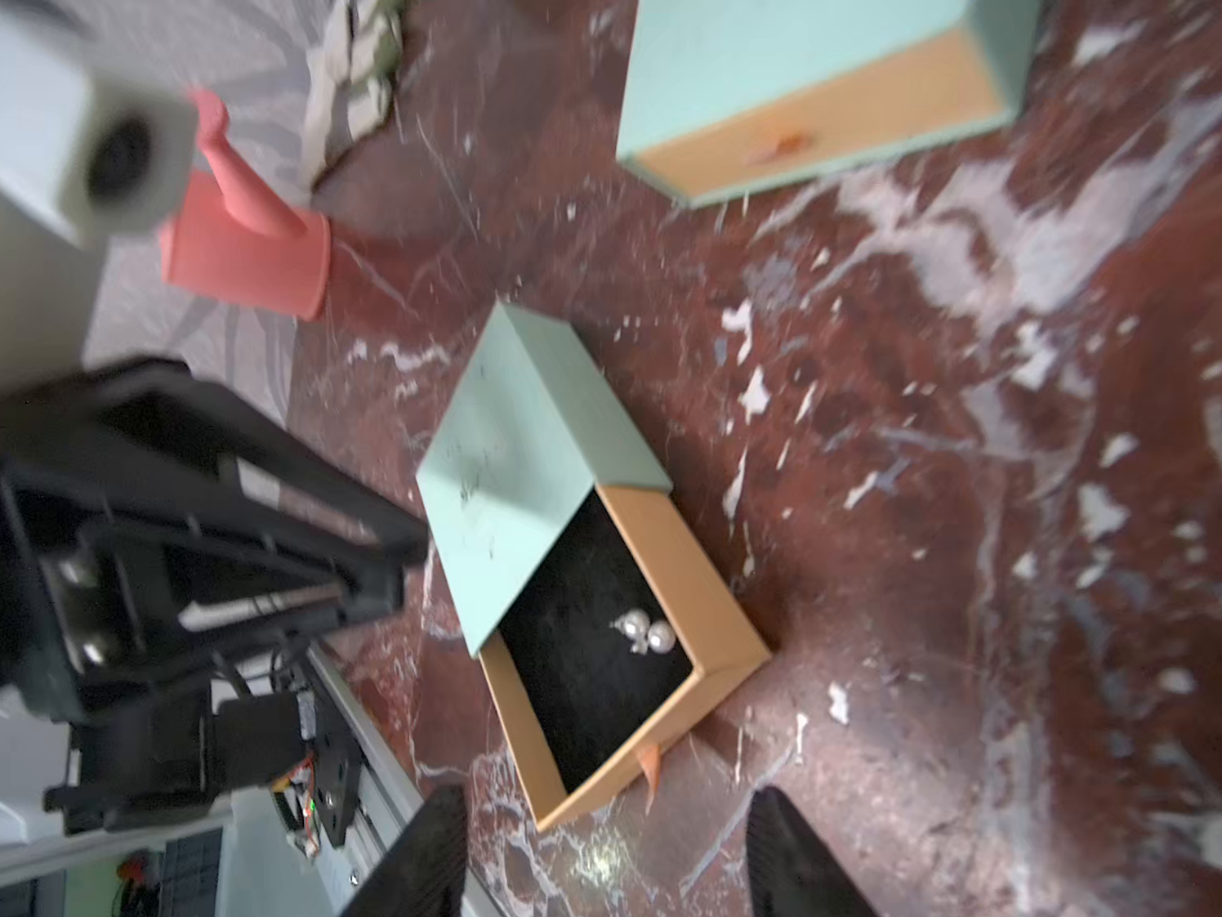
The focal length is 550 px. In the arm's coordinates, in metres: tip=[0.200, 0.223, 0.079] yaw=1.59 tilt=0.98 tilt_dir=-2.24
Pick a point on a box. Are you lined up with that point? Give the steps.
Box: at (773, 93)
Going straight down, the gripper lands at: (820, 722)
Offset right in the picture ≈ 0.012 m (measured parallel to the ground, though from here the point appears left of the landing spot)
Offset up in the picture ≈ 0.137 m
Picture right, in the arm's axes = (cos(yaw), sin(yaw)) = (cos(1.59), sin(1.59)) = (-0.019, 1.000)
Picture up, in the arm's axes = (-sin(yaw), cos(yaw)) = (-1.000, -0.019)
Move = offset right × picture right + offset up × picture up = 0.012 × (-0.019, 1.000) + 0.137 × (-1.000, -0.019) = (-0.137, 0.009) m
Goal = tip + move = (0.200, 0.223) + (-0.137, 0.009) = (0.063, 0.232) m
Length of the move = √((-0.137)² + 0.009²) = 0.137 m
Lined up (within 0.02 m)? 0.137 ≥ 0.02, so no
